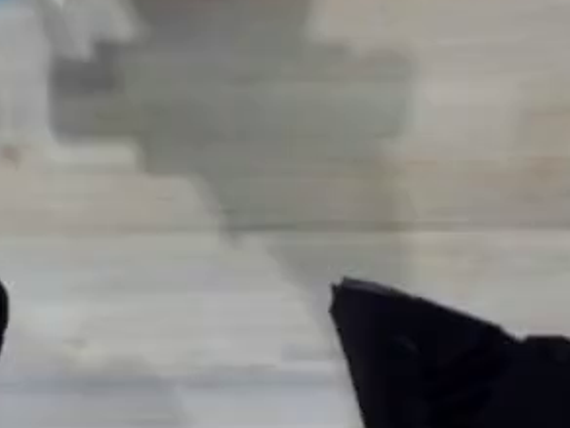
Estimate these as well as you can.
[INFO] camera-to-pixel 569,40 distance: 419 millimetres
[INFO] pixel 569,40 to pixel 49,350 straight line: 347 millimetres
[INFO] depth of pixel 225,344: 452 millimetres
[INFO] pixel 469,63 camera distance: 414 millimetres
[INFO] measured depth of pixel 338,110: 410 millimetres
[INFO] pixel 225,344 ↔ pixel 34,116 distance: 185 millimetres
